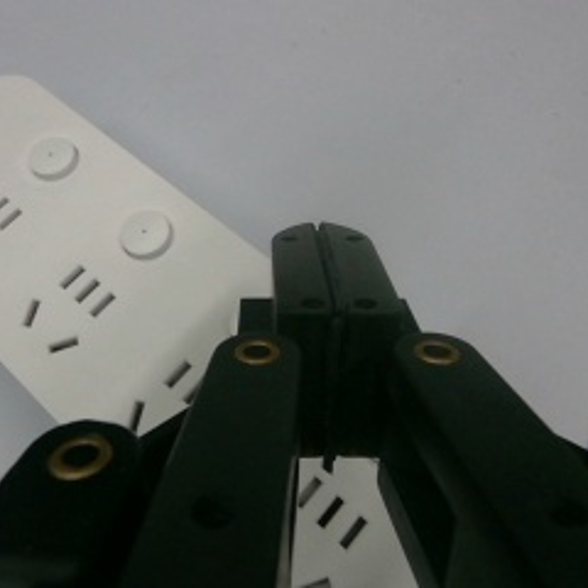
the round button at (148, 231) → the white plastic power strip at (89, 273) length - 2 cm
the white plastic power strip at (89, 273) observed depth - 15 cm
